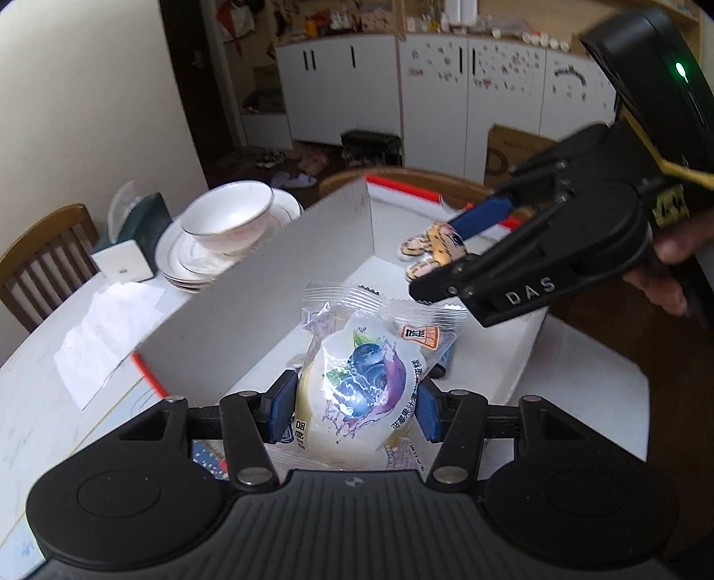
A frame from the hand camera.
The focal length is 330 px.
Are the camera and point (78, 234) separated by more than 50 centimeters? Yes
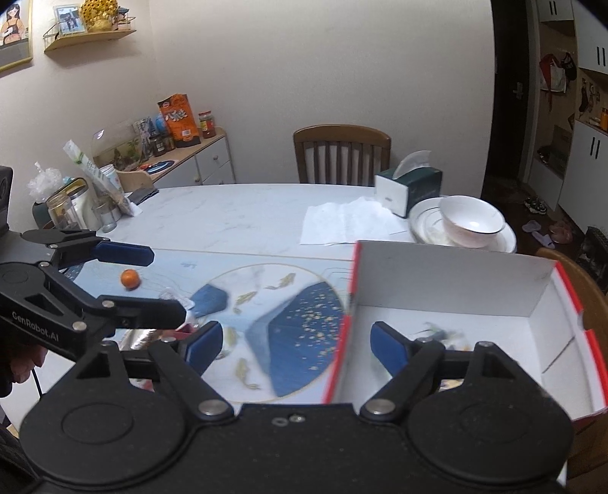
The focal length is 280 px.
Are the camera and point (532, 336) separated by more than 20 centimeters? Yes
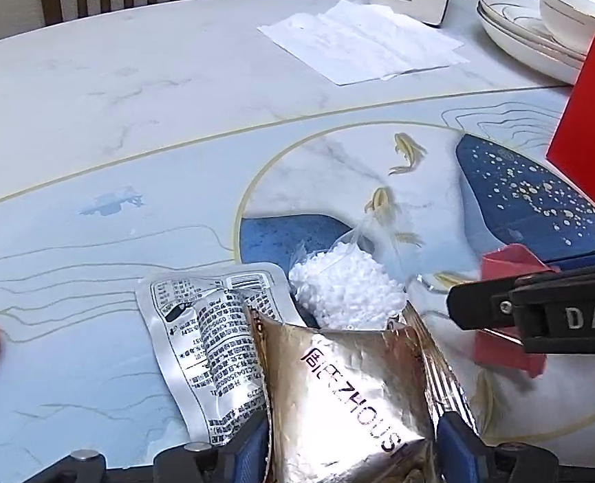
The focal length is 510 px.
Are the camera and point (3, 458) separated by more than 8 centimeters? Yes
